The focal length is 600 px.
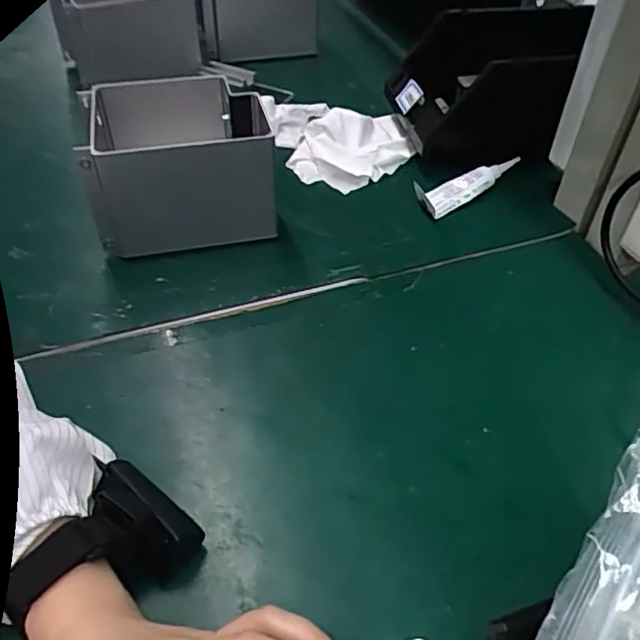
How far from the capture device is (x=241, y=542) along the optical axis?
369 mm

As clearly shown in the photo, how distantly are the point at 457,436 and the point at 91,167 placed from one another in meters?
0.35

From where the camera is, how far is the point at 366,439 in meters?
0.42

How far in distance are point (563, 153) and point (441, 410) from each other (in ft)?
1.00

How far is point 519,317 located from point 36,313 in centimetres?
40.0

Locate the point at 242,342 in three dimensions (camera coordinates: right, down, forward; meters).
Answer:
(-0.062, 0.018, 0.477)

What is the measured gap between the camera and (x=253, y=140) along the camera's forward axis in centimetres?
48.8

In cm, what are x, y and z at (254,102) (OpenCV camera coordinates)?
(-5.8, -19.2, 52.7)

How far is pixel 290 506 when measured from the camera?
389mm

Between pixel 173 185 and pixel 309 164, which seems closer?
pixel 173 185

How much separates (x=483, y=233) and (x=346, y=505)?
310mm

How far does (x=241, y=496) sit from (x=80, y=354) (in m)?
0.18

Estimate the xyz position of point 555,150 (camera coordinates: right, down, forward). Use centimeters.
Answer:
(23.1, -16.6, 58.2)

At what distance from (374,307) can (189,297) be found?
15.6 cm

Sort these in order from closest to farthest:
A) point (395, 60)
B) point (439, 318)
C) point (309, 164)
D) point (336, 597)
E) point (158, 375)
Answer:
1. point (336, 597)
2. point (158, 375)
3. point (439, 318)
4. point (309, 164)
5. point (395, 60)

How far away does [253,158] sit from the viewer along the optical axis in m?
0.50

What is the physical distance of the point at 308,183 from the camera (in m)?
0.63

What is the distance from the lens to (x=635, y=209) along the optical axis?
0.49m

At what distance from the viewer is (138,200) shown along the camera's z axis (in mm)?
500

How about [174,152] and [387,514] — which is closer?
[387,514]

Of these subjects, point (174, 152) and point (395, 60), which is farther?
point (395, 60)

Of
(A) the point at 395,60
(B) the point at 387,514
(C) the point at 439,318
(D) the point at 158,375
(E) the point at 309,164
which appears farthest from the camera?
(A) the point at 395,60

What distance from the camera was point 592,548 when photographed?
0.728 ft
